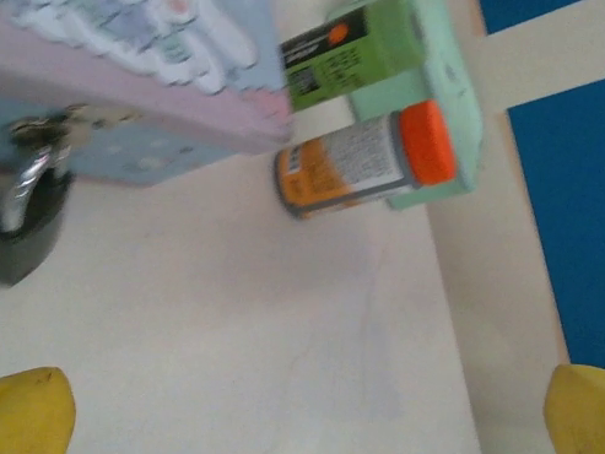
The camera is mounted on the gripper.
depth from camera for the padlock at pixel column 27, row 232
Report lengths in m. A rough figure will do. It's 0.14 m away.
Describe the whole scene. A pale surface holds a pastel pink and blue box with raised decoration, a padlock hanging at its side, a bottle with an orange cap, and green and mint-coloured boxes. Two yellow gripper fingertips show at the lower corners, and dark blue panels are visible at the right.
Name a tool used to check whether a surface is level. A spirit level.
How much is the distance from the padlock at pixel column 27, row 232 to the spot at column 411, row 97? Report lengths in m. A rough figure will do. I get 0.39 m.
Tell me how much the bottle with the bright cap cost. Can't tell from the photo.
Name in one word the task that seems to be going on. Grasping
